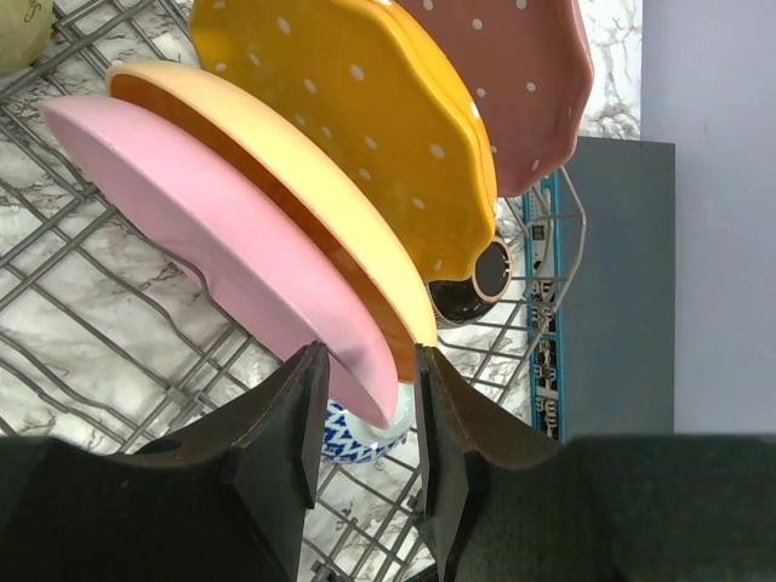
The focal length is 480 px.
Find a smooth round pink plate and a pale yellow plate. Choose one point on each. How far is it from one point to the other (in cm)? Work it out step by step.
Smooth round pink plate: at (178, 193), depth ≈ 13.6 cm
Pale yellow plate: at (206, 106), depth ≈ 14.9 cm
Difference in the image plane ≈ 3.1 cm
Depth difference = 14.9 - 13.6 = 1.3 cm
Straight-line distance = sqrt(difference in the image plane^2 + depth difference^2) = sqrt(3.1^2 + 1.3^2) = 3.4 cm
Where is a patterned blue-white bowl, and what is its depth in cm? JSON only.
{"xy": [352, 439], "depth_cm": 32.9}
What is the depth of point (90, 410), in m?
0.280
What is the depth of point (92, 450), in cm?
28.2
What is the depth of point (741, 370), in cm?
64.2
